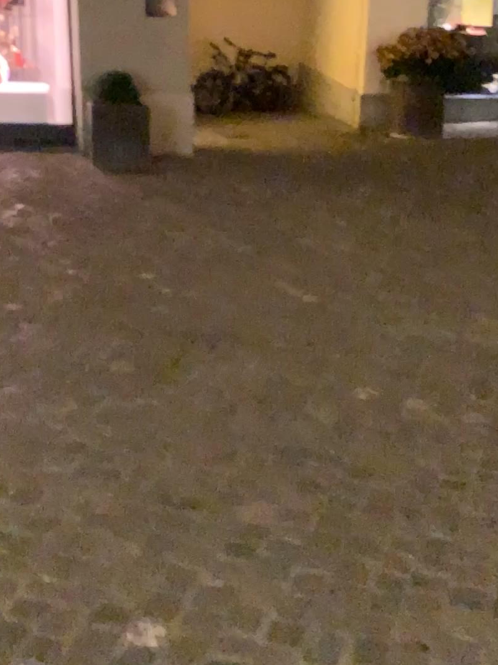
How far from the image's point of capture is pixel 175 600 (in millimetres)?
2428

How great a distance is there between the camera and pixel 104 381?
149 inches

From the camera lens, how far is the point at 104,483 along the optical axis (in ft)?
9.79

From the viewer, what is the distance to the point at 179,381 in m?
3.79

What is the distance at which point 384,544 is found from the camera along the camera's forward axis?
268 centimetres

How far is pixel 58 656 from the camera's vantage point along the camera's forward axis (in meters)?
2.23

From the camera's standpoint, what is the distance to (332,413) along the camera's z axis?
11.6 feet

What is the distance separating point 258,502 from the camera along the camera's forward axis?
290cm

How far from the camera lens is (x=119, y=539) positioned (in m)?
2.68
